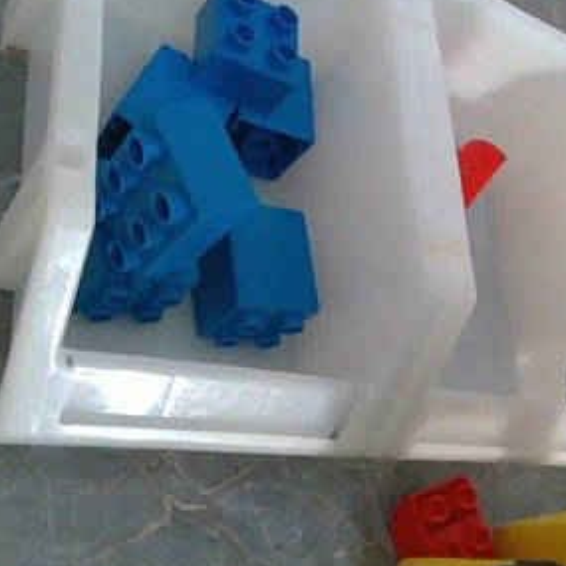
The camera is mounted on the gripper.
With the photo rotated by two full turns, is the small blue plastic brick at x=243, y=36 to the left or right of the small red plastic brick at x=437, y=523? left
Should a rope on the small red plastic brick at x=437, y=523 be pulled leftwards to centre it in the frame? yes
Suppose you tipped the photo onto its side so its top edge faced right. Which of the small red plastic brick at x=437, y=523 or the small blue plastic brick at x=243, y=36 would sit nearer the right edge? the small blue plastic brick
